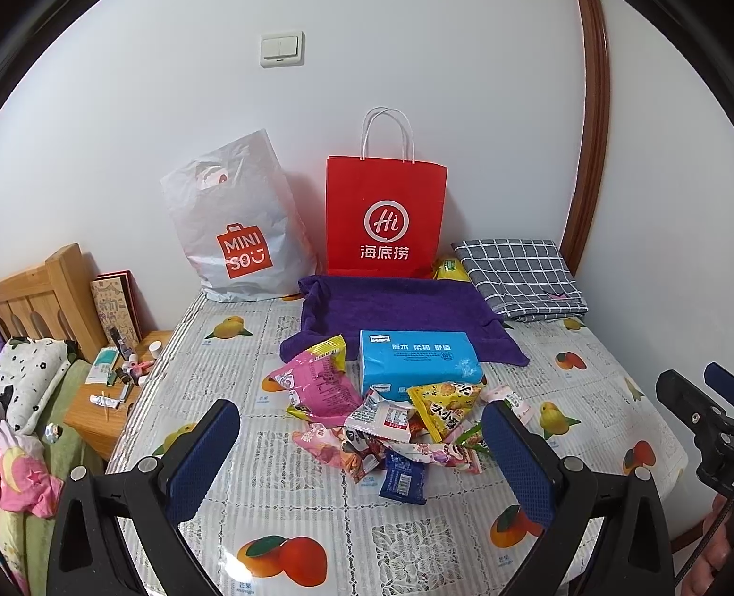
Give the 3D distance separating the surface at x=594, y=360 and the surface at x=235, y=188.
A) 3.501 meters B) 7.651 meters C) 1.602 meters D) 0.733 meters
D
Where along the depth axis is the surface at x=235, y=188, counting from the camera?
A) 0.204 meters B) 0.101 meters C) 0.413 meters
C
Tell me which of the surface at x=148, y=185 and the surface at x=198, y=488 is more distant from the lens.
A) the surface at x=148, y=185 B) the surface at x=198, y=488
A
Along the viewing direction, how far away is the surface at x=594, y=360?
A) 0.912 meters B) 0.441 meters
B
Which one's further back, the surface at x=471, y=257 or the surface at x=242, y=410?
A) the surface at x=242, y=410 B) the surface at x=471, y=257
B
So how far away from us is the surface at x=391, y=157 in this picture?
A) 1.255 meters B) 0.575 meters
B
